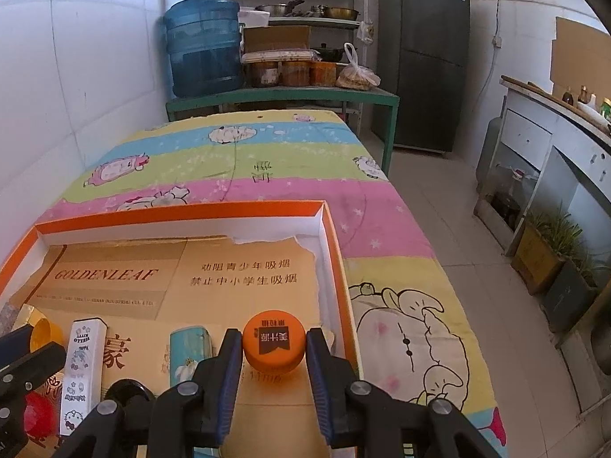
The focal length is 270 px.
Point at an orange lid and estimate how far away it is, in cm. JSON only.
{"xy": [274, 337], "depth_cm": 12.0}
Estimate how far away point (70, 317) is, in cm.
15.6
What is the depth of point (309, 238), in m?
0.206
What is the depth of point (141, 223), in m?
0.209
